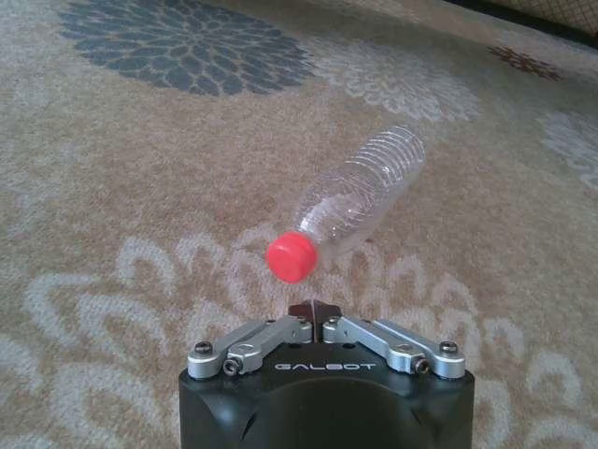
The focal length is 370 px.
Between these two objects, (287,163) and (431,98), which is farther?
(431,98)

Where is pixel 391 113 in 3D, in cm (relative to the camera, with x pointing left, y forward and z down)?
(-14.2, 53.6, -16.7)

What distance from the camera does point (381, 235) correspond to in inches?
13.30

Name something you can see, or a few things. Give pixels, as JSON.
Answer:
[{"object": "red cap", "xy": [291, 257]}]

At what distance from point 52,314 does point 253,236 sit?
0.145 m

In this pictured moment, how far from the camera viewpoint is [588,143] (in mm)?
652

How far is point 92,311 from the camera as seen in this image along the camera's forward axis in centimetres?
22.4

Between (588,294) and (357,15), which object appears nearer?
(588,294)

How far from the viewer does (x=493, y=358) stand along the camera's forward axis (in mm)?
270

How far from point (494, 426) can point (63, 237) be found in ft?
1.046

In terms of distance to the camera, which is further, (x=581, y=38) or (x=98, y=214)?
(x=581, y=38)

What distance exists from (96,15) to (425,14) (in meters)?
0.929

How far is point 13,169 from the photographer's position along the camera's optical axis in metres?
0.287

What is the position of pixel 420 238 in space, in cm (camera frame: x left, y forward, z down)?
(-12.0, 34.7, 1.1)

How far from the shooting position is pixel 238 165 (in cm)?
36.9

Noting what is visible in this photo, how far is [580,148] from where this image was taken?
2.063 feet

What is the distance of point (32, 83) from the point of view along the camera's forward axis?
372 millimetres

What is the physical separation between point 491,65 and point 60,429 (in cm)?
100.5
